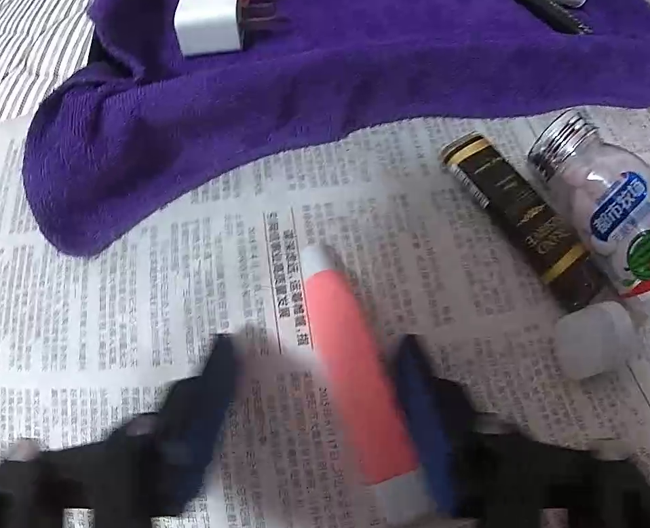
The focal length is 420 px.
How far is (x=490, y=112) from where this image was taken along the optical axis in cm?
16.4

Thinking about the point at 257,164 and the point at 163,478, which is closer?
the point at 163,478

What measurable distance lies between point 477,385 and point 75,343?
13.4 centimetres

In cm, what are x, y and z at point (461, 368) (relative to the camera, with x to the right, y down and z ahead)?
(4.3, 3.4, 12.4)

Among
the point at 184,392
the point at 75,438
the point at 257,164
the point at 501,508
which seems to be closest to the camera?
the point at 501,508

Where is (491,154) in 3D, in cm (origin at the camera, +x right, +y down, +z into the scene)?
(6.4, -4.1, 14.7)

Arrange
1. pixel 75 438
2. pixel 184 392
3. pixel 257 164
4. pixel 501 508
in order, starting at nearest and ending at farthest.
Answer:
1. pixel 501 508
2. pixel 184 392
3. pixel 75 438
4. pixel 257 164

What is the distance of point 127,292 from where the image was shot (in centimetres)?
13.2

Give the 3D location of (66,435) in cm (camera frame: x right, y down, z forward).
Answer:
(-8.5, 5.8, 11.0)

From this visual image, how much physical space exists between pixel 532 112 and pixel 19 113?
0.263m

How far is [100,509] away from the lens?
0.053 m

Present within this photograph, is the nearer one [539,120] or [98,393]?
[98,393]

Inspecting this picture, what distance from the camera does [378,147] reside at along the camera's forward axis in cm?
15.9

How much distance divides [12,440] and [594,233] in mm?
219

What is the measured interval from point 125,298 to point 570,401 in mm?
155

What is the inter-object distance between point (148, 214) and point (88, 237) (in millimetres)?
24

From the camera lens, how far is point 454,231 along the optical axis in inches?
5.72

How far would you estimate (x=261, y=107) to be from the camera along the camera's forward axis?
0.444 ft

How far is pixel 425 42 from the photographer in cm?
13.4

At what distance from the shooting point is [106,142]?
11.8 centimetres

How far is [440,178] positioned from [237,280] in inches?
3.34

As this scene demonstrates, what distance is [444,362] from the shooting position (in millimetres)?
126

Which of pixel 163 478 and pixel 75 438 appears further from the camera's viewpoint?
pixel 75 438
